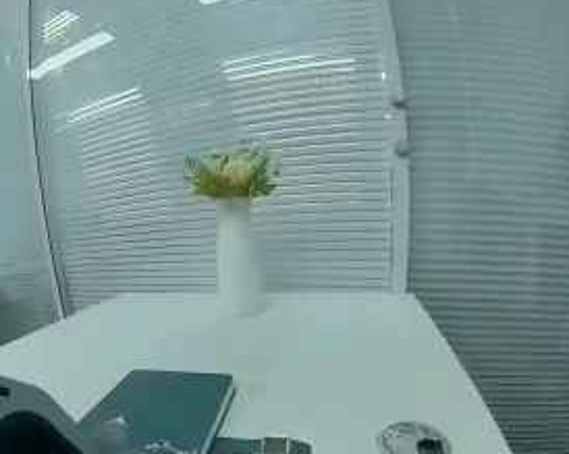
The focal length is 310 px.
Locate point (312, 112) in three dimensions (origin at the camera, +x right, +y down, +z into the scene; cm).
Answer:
(6.7, -26.0, 73.1)

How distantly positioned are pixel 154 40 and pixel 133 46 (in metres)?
0.07

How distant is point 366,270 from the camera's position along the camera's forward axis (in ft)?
2.40

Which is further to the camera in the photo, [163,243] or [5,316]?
[5,316]

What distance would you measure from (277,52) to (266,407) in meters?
0.74

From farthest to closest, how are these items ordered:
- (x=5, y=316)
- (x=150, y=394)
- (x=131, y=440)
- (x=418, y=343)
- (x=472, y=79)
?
(x=5, y=316), (x=472, y=79), (x=418, y=343), (x=150, y=394), (x=131, y=440)

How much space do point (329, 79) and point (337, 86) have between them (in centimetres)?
2.4

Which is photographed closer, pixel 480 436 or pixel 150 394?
pixel 480 436

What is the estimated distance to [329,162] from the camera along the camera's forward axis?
0.73 metres

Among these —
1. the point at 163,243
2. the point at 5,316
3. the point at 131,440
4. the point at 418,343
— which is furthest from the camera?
the point at 5,316

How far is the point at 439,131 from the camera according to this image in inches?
27.36

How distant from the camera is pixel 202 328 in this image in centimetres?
52.4

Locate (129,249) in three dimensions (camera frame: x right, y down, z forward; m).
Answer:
(-0.443, 0.054, 0.836)

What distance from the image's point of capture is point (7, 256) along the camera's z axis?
3.098ft

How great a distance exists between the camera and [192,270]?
80.4 centimetres

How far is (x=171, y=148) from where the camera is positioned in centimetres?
79.2

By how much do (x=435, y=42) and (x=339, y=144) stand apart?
0.33m

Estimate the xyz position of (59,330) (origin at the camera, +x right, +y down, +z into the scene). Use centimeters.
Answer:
(-46.2, 20.0, 51.4)

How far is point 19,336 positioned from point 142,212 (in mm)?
887

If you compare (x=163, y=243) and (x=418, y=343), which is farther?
(x=163, y=243)

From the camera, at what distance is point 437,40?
679 mm

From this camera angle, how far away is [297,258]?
756 mm

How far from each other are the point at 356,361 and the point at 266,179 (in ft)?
1.14
